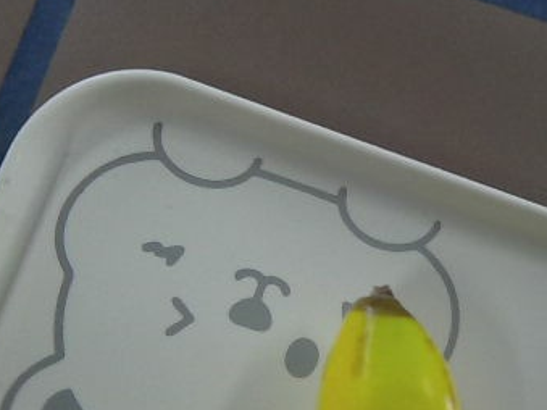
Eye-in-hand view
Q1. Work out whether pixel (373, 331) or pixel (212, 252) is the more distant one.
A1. pixel (212, 252)

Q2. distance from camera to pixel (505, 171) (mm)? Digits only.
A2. 219

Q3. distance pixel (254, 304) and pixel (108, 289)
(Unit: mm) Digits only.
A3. 38

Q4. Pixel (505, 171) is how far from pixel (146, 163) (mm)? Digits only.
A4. 104

